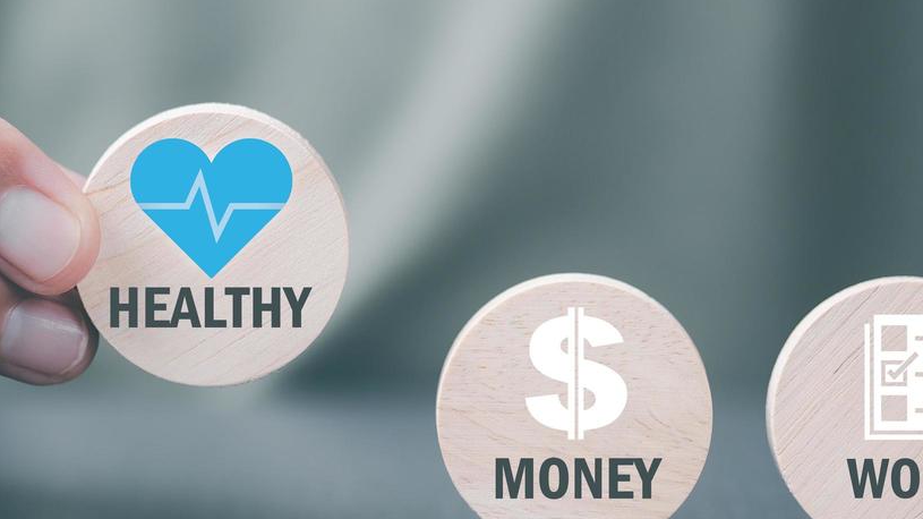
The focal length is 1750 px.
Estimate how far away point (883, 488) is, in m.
0.24
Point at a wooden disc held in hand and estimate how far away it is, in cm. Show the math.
Pixel: (214, 246)
Edge pixels: (204, 384), (225, 104)
Span in the image = √((225 − 204)² + (384 − 104)²) = 281 px
Physical span ≈ 4.0 cm
Distance from the camera = focal length × physical span / span in the image = 1750 × 4.0 / 281 = 24.9 cm
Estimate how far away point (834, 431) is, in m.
0.24
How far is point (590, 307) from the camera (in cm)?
24.0
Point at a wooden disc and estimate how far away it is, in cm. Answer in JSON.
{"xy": [907, 418], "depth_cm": 24.1}
